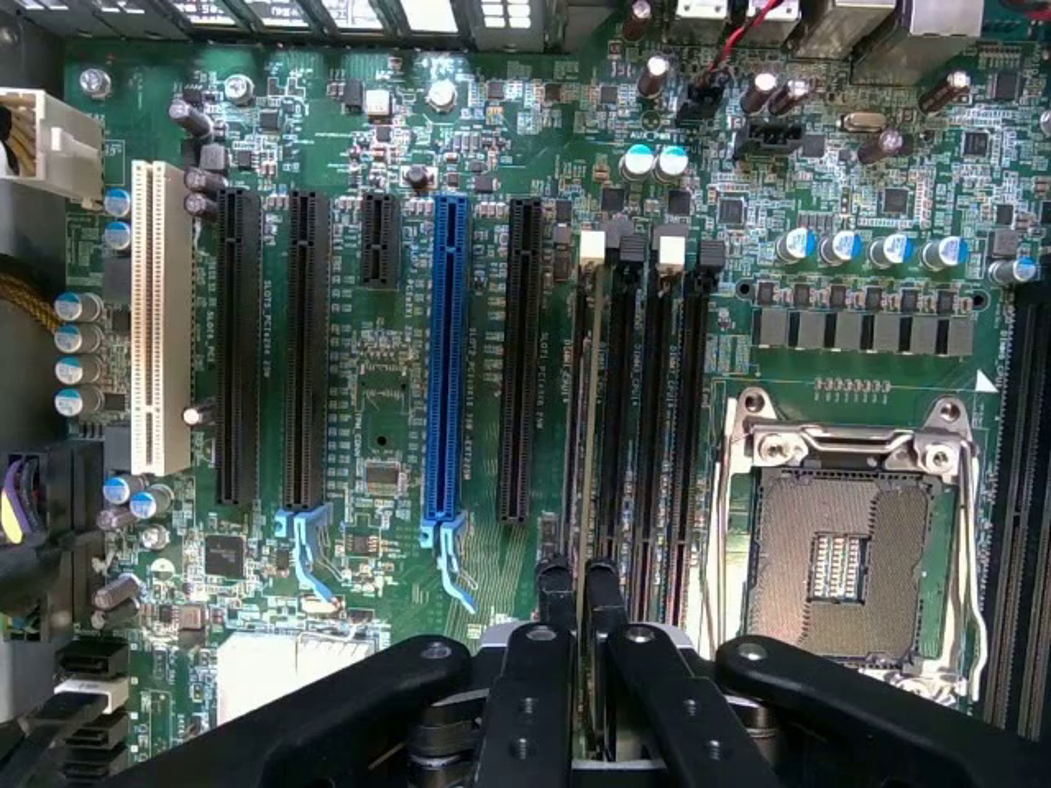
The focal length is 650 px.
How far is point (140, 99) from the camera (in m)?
0.184
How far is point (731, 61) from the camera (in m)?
0.178
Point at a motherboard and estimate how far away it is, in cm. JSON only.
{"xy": [396, 412], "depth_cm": 19.0}
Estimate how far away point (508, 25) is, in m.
0.166
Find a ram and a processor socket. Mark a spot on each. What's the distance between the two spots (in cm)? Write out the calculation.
Ram: at (587, 412), depth ≈ 18.2 cm
Processor socket: at (846, 550), depth ≈ 18.6 cm
Difference in the image plane ≈ 8.6 cm
Depth difference = 18.6 - 18.2 = 0.4 cm
Distance = √(difference in the image plane² + depth difference²) = √(8.6² + 0.4²) = 8.6 cm
